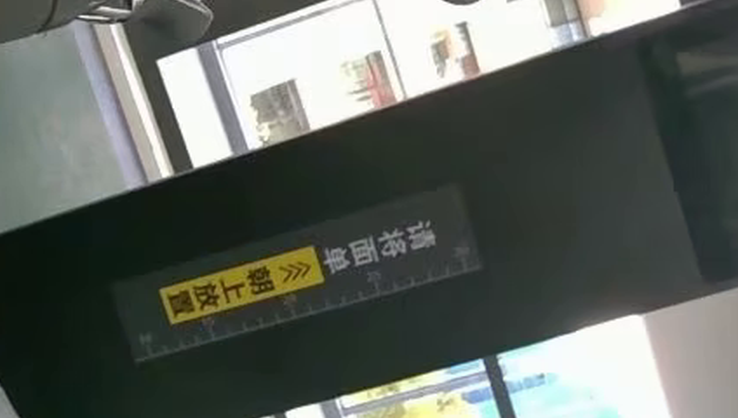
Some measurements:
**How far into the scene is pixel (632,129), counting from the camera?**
40.3 cm

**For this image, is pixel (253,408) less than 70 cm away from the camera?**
Yep

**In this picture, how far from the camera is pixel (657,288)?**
42.1 cm

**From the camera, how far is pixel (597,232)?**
41.5 cm

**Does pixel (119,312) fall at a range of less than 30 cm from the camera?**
Nope

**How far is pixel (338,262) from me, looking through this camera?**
42.6 cm

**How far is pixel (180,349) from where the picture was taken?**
45.1 cm

